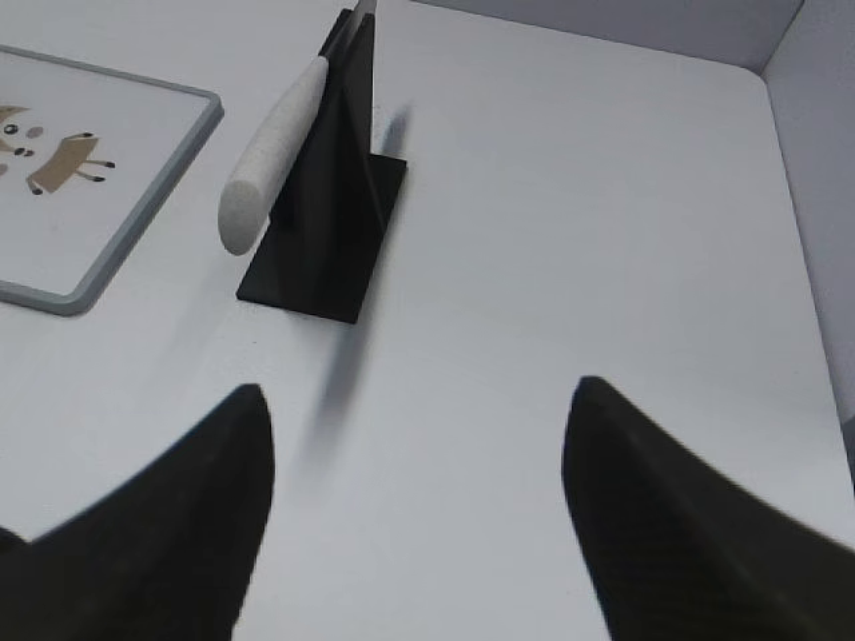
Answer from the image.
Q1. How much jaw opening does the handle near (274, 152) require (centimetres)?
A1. 2.1 centimetres.

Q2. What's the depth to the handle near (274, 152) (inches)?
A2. 11.4 inches.

